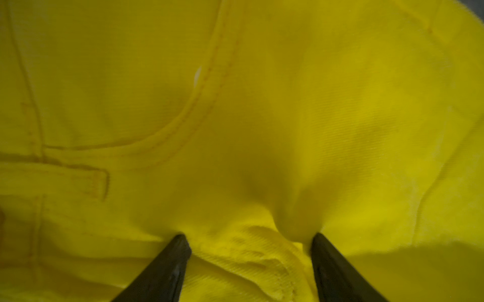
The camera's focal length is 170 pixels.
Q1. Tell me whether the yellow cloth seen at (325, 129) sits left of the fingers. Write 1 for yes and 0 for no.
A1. 0

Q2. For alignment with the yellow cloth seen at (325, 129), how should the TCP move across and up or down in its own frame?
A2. right: 0.041 m, up: 0.058 m

